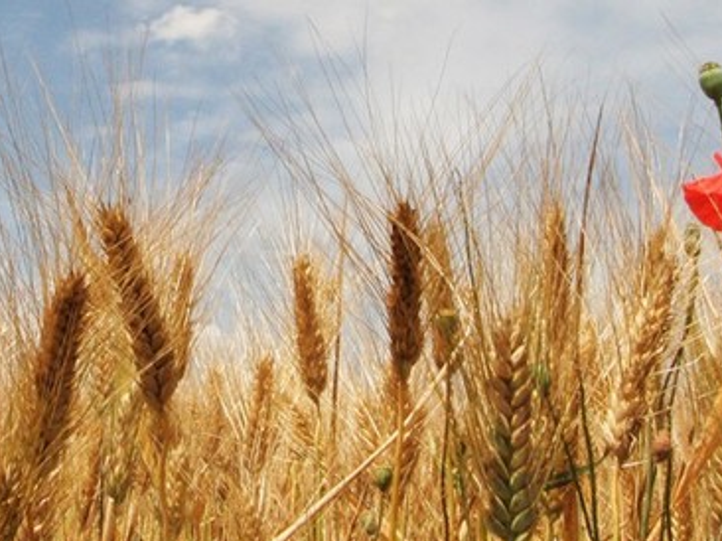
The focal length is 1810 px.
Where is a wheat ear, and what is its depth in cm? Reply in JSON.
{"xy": [644, 346], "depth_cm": 61.3}
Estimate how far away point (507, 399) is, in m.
0.536
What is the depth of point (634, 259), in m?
0.633
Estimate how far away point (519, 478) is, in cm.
52.4
